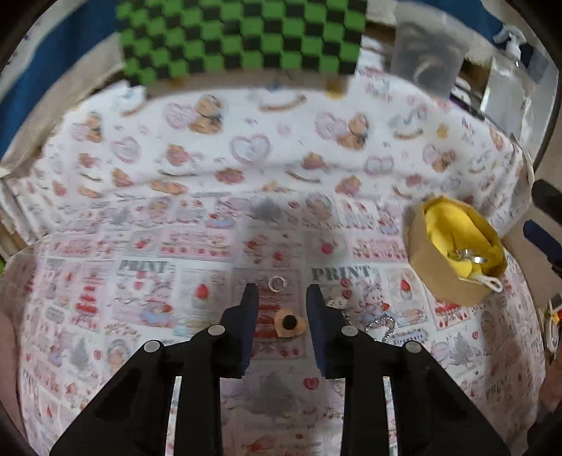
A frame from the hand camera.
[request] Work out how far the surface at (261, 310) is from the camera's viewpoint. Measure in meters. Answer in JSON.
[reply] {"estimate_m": 0.155}
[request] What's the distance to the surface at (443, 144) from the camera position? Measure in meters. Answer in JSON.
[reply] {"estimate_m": 0.176}
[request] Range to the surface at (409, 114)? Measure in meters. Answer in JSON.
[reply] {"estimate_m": 0.157}
